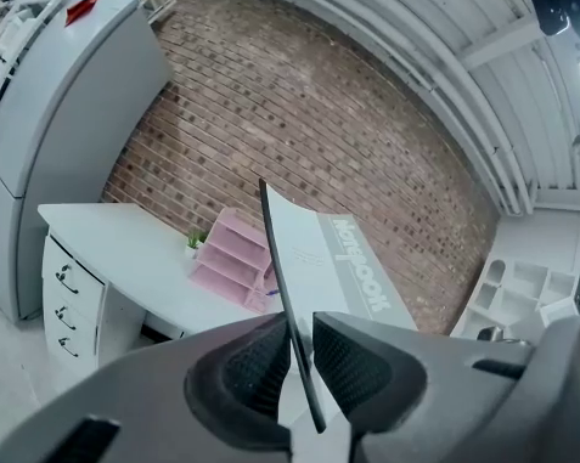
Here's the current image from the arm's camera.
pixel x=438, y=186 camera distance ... 1.19 metres
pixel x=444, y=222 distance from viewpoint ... 1.26 metres
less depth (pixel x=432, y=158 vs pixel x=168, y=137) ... pixel x=168, y=137
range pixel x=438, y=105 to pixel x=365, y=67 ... 0.69 metres
